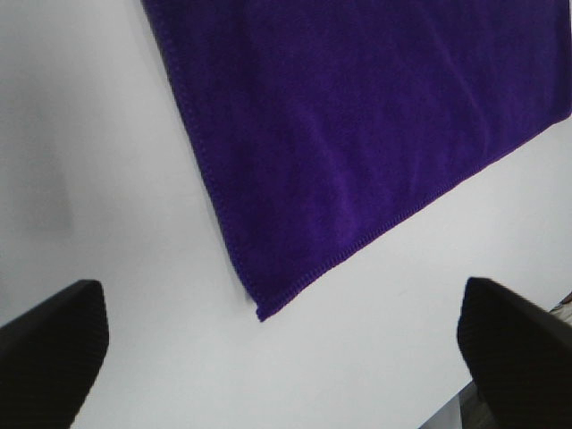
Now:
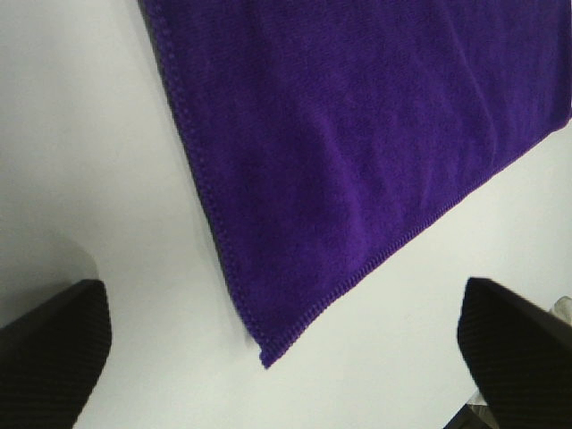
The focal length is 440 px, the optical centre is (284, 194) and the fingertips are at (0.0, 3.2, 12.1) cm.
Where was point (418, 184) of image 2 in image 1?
[405, 172]
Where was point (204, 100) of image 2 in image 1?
[204, 102]
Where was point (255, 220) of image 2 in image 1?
[251, 199]
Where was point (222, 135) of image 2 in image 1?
[220, 129]
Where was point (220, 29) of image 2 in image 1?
[216, 45]
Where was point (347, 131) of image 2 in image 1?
[332, 125]
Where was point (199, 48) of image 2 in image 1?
[200, 61]
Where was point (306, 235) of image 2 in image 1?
[297, 213]
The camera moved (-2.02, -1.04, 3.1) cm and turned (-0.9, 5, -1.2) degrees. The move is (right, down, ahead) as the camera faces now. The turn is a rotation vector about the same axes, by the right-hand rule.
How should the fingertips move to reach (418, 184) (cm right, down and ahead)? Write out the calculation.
Same point in image 1: (405, 172)
Lens distortion: small
Without the rotation = (405, 172) rotated by (0.9, -5, 1.2) degrees = (365, 168)
Disparity in x = 365 - 418 = -53 px
Pixels from centre = 365 - 284 = 81 px
Depth = (focal length * move right - pixels from centre * move ahead) / disparity = (440 * (-2.02) - 81 * 3.1) / (-53) = (-888.8 - 251.1) / (-53) = -1139.9 / (-53) = 21.5 cm
Right of the camera = (x - centre x) * depth / focal length = (418 - 284) * 21.5 / 440 = 6.5 cm
Down from the camera = (y - centre y) * depth / focal length = (184 - 194) * 21.5 / 440 = -0.5 cm
Offset = (right, down, depth) - fingertips = (6.5, -0.5, 21.5) - (0.0, 3.2, 12.1) = (6.5, -3.7, 9.4) cm
Between the fingers? no
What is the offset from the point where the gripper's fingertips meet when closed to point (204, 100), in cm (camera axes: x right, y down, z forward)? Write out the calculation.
Same point in image 1: (204, 102)
Lens distortion: small
Without the rotation = (204, 102) rotated by (0.9, -5, 1.2) degrees = (165, 91)
Disparity in x = 165 - 204 = -39 px
Pixels from centre = 165 - 284 = -119 px
Depth = (focal length * move right - pixels from centre * move ahead) / disparity = (440 * (-2.02) - (-119) * 3.1) / (-39) = (-888.8 - (-368.9)) / (-39) = -519.9 / (-39) = 13.3 cm
Right of the camera = (x - centre x) * depth / focal length = (204 - 284) * 13.3 / 440 = -2.4 cm
Down from the camera = (y - centre y) * depth / focal length = (100 - 194) * 13.3 / 440 = -2.8 cm
Offset = (right, down, depth) - fingertips = (-2.4, -2.8, 13.3) - (0.0, 3.2, 12.1) = (-2.4, -6.0, 1.2) cm
Between the fingers? no
